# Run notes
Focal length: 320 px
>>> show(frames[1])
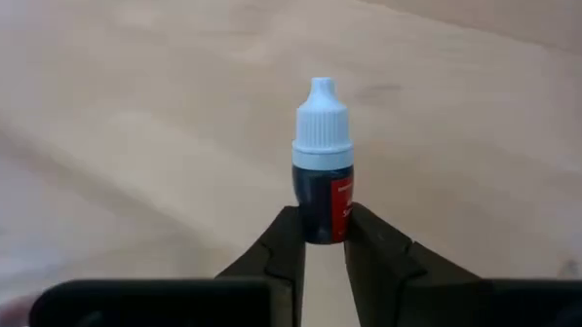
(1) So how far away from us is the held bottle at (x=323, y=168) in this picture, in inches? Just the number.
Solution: 3.6
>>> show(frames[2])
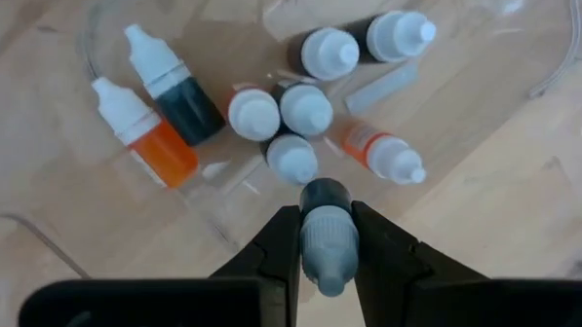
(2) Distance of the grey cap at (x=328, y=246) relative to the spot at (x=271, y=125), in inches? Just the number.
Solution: 1.9
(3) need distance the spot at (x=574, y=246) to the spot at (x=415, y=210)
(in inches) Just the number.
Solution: 5.7
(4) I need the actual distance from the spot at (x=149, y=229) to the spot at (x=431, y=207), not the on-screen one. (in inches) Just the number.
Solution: 6.1
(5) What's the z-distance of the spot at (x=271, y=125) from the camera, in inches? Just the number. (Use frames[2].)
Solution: 4.2
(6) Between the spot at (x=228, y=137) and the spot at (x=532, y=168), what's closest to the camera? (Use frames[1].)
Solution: spot at (x=532, y=168)
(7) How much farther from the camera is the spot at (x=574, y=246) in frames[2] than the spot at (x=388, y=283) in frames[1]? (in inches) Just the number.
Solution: 6.3
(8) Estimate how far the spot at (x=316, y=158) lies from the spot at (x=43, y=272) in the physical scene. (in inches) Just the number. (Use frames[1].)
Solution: 9.2
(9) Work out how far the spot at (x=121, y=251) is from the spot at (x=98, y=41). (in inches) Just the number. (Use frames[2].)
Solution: 3.8
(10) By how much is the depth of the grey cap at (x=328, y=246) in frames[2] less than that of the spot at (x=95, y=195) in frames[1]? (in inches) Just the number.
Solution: 5.3
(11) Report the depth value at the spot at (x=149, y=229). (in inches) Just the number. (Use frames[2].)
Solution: 5.9
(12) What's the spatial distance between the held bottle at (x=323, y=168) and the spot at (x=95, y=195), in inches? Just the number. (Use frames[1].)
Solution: 7.2
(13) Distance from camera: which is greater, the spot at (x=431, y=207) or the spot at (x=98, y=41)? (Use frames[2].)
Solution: spot at (x=431, y=207)
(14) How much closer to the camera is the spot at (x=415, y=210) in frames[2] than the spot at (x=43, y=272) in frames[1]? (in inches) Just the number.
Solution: 1.4
